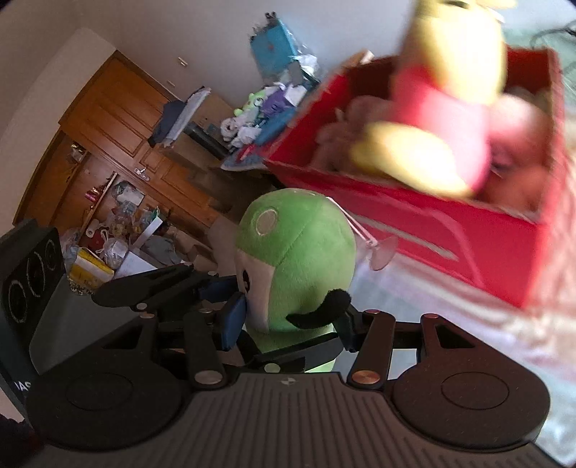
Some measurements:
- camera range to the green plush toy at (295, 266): 5 in.
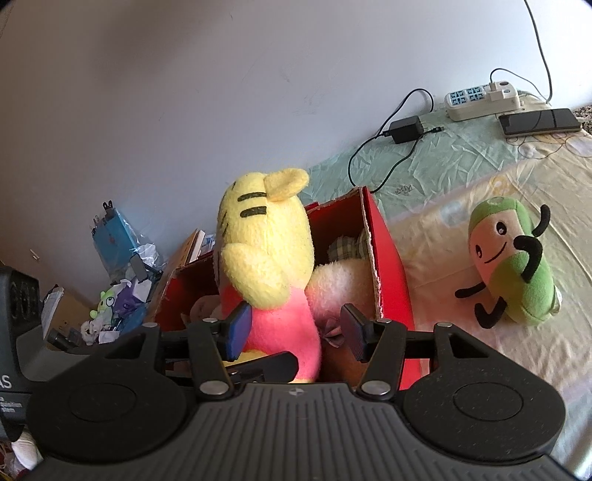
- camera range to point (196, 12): 17 in.
